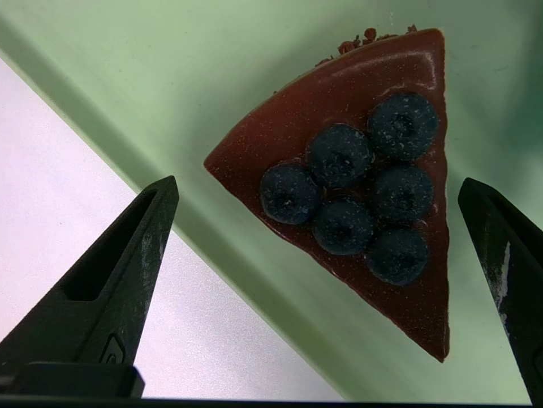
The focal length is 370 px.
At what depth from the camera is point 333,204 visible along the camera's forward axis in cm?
9.4

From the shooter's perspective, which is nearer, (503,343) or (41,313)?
(41,313)

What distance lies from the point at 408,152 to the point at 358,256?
3.1 centimetres

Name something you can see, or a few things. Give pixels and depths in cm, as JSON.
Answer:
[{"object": "chocolate blueberry toy cake slice", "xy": [355, 186], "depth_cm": 9.5}]

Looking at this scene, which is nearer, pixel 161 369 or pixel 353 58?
pixel 353 58

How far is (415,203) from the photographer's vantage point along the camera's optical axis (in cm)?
8.9

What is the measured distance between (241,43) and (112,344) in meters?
0.111

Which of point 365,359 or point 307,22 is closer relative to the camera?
point 307,22

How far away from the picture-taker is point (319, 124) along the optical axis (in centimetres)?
9.6

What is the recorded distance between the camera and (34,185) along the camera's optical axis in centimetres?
17.0

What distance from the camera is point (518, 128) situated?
125 millimetres

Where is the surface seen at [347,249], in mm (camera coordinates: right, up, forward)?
(20, -12, 95)

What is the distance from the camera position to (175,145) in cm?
15.2

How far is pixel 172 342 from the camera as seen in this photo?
0.572ft

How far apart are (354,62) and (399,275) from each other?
0.055 meters

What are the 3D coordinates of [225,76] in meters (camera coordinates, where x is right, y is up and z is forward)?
(-0.018, 0.049, 0.142)

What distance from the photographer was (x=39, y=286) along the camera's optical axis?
0.182 metres

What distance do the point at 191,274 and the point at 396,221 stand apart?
0.102 meters
